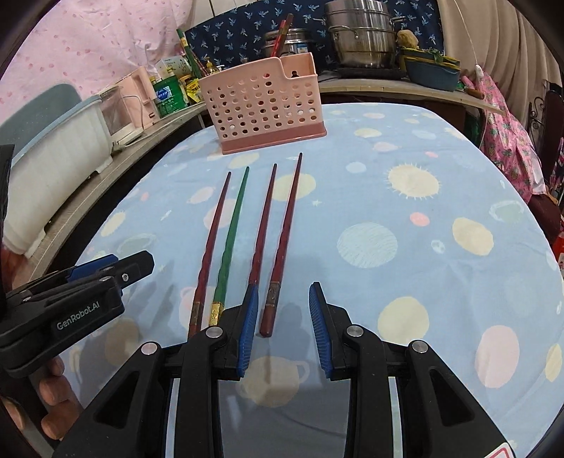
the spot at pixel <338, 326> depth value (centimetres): 8.3
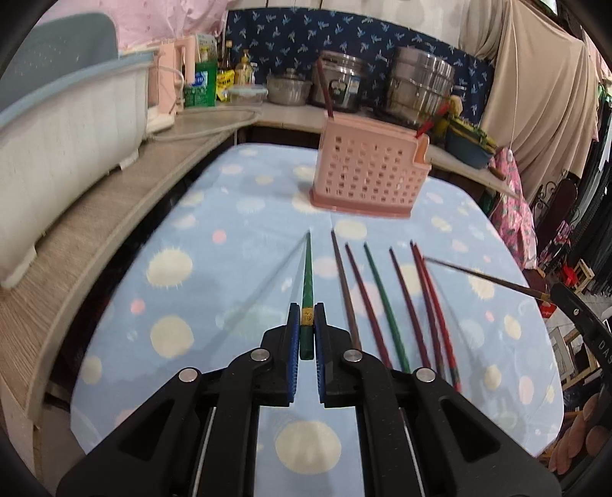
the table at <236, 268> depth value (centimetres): 26.8
